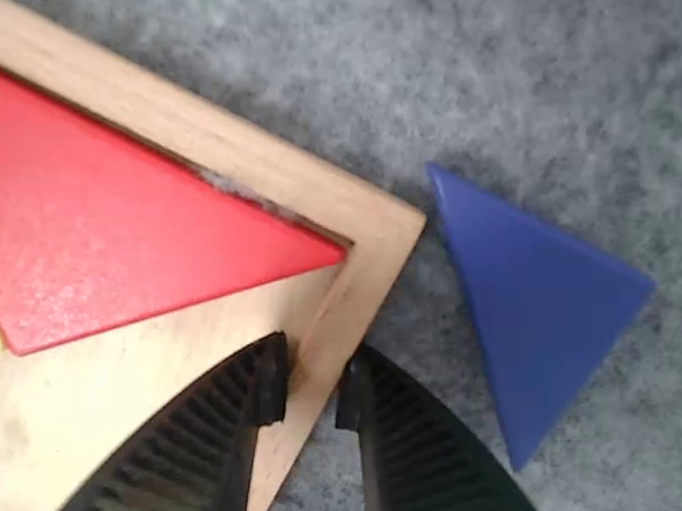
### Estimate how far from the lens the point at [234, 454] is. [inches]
3.7

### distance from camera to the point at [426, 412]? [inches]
4.2

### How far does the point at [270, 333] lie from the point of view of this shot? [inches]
4.8

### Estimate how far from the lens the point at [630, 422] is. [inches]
5.1

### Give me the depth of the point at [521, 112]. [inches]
4.5

